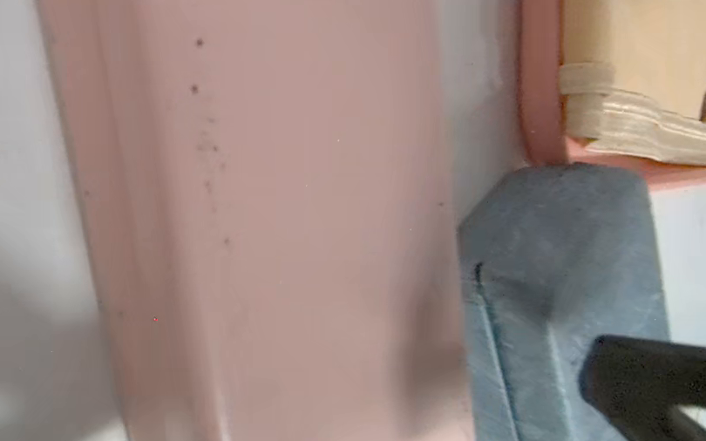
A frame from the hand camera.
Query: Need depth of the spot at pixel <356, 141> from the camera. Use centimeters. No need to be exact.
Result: 10
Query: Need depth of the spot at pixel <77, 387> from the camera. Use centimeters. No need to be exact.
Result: 10
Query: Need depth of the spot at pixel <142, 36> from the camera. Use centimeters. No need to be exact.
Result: 7
